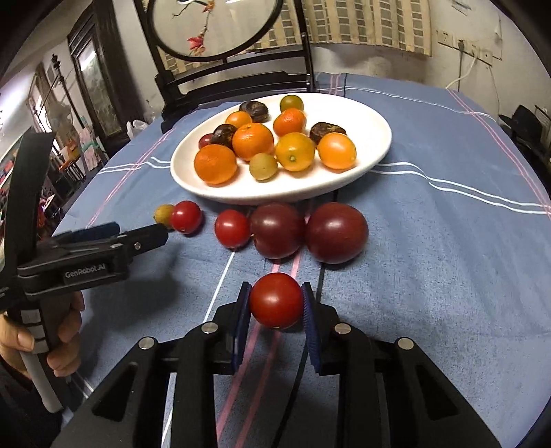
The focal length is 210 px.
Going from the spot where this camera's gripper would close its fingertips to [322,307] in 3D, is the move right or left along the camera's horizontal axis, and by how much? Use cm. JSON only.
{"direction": "right", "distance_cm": 2.0}

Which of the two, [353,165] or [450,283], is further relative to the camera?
[353,165]

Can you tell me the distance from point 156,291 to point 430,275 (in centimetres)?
21.5

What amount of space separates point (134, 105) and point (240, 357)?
1741mm

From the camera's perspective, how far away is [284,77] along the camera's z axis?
13.25 inches

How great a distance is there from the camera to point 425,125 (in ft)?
0.80

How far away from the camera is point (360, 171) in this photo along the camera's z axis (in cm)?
14.5

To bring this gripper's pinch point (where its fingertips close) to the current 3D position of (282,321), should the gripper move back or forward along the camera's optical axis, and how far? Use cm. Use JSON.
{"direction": "back", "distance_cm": 2.9}

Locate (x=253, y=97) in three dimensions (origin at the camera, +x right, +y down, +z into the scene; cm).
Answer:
(-5.1, -31.1, 40.6)

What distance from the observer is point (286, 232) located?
0.13m

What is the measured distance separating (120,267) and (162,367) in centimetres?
6.2

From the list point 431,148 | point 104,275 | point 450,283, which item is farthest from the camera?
point 431,148

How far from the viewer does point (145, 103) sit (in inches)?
45.49

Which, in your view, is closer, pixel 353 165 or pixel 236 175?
pixel 353 165

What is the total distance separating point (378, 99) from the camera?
0.32 m

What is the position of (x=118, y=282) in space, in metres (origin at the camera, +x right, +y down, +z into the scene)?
(-0.159, 0.048, 0.166)

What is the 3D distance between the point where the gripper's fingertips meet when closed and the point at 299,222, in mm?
47

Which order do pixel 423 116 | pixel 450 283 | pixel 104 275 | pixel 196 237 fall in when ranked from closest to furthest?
pixel 104 275 < pixel 450 283 < pixel 196 237 < pixel 423 116

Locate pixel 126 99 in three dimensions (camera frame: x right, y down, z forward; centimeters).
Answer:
(-105.8, -95.8, 98.1)

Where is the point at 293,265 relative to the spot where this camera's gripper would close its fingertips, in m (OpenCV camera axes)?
(0.011, -0.014, 0.021)

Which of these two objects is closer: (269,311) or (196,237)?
(269,311)

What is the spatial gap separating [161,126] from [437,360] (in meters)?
0.60

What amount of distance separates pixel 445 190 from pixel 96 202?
1.687 ft

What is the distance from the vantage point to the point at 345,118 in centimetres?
24.7

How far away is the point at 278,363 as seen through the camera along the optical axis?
0.362ft

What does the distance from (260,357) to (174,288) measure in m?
0.09

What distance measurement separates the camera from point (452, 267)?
0.12 meters
